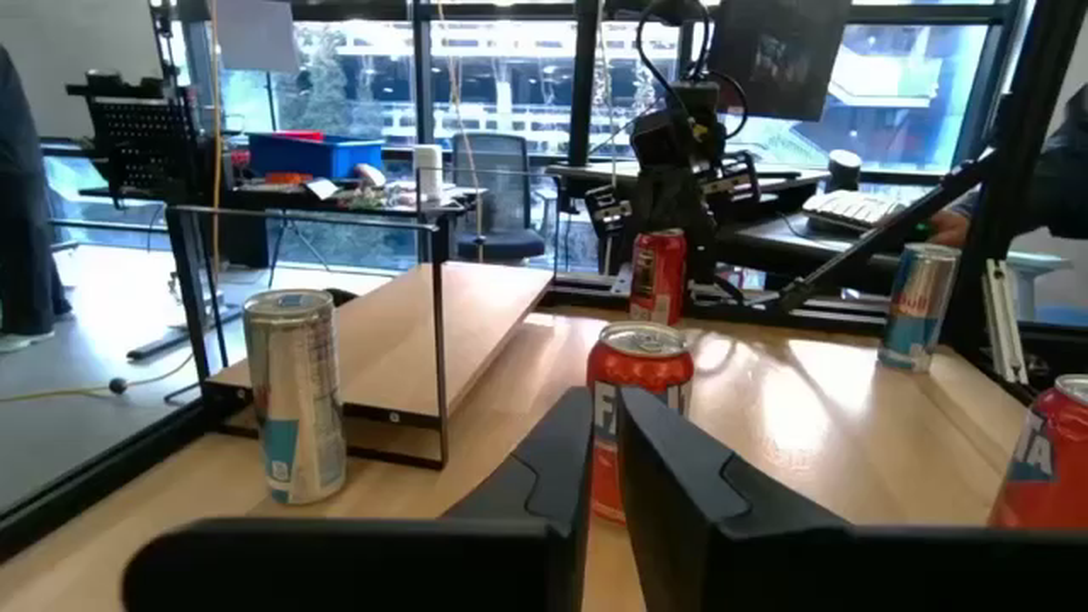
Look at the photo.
Could you tell me how far apart the red can @ 658,272 and the silver beverage can @ 927,262 really are, in mm? No need to be exact. Reply in plain English.
The 3D distance between the red can @ 658,272 and the silver beverage can @ 927,262 comes to 280 millimetres.
Longest side of the silver beverage can @ 927,262 — how long, in mm? No need to be exact. Reply in plain English.
The true length of the silver beverage can @ 927,262, not its pixel size, is 135 millimetres.
